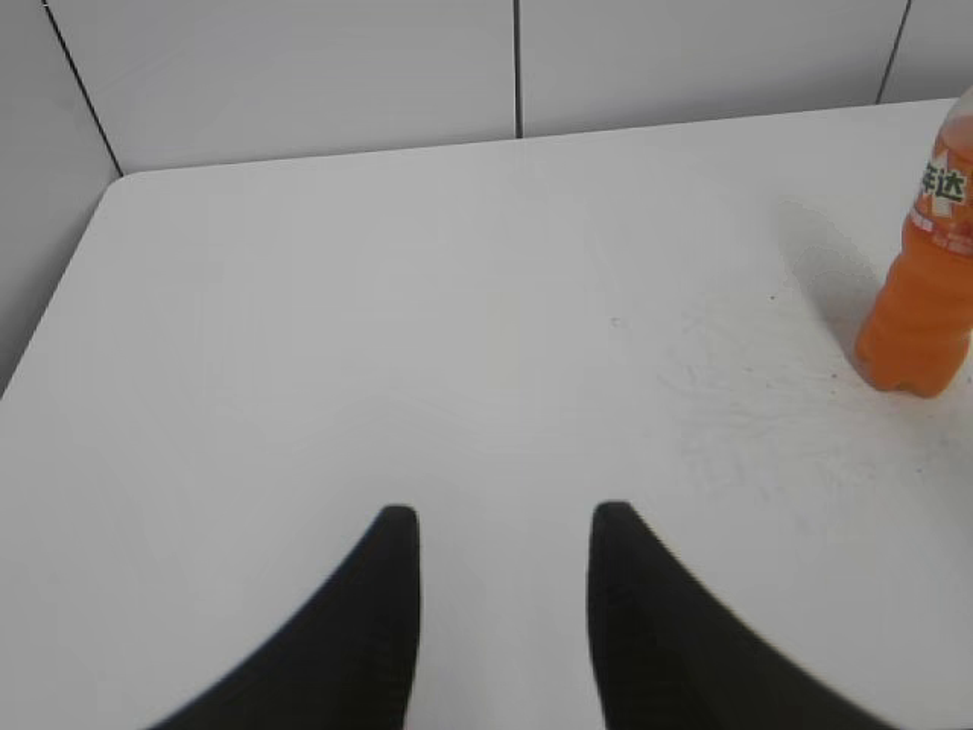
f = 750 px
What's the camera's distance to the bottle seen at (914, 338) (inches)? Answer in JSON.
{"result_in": 18.0}
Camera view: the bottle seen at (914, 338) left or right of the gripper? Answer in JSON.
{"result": "right"}
